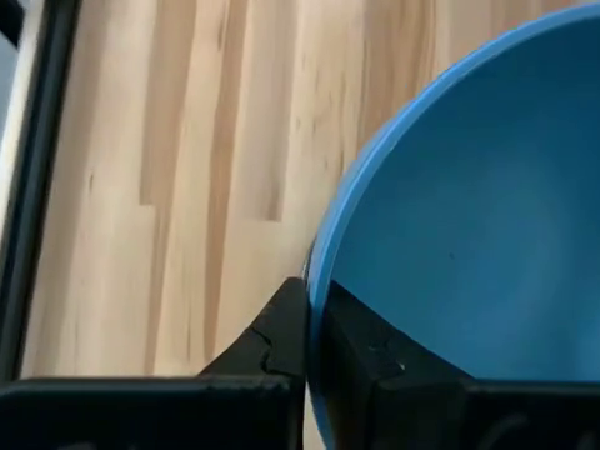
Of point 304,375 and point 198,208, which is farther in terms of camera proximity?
point 198,208

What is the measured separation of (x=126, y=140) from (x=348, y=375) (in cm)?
31.3

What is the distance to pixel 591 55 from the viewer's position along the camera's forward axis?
109 mm

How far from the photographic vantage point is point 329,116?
0.347 meters

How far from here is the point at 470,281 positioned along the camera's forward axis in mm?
136

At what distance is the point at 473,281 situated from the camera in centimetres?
13.6

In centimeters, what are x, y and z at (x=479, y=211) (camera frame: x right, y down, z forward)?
(5.7, -0.4, 13.1)

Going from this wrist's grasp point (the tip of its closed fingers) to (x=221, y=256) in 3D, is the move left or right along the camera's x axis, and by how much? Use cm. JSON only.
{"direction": "left", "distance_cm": 6.7}

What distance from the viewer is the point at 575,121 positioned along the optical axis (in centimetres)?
12.4

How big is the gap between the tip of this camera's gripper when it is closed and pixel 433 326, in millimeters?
47

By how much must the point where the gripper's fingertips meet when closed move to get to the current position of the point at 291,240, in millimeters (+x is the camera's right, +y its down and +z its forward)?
(-12, -7, 216)

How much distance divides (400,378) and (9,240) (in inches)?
13.05

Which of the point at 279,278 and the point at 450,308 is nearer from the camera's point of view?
the point at 450,308

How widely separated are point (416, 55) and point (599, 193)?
268 millimetres

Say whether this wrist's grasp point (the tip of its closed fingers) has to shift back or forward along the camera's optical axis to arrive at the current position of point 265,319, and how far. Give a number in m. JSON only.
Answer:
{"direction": "back", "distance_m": 0.031}

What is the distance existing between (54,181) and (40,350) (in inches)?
5.17

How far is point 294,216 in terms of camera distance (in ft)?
1.081

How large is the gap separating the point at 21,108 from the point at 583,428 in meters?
0.386

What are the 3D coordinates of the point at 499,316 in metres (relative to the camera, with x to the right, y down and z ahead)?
(0.068, 0.031, 0.140)

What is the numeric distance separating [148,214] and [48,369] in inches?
5.42

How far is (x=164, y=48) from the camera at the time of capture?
34.3 centimetres

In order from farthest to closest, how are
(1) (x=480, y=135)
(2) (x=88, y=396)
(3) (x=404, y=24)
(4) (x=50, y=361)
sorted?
(3) (x=404, y=24) > (4) (x=50, y=361) > (1) (x=480, y=135) > (2) (x=88, y=396)

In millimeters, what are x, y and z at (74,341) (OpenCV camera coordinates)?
(-171, 89, 296)

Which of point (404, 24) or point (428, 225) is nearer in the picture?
point (428, 225)

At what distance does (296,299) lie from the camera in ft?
0.296

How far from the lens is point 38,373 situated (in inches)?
11.41

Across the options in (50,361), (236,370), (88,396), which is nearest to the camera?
(88,396)
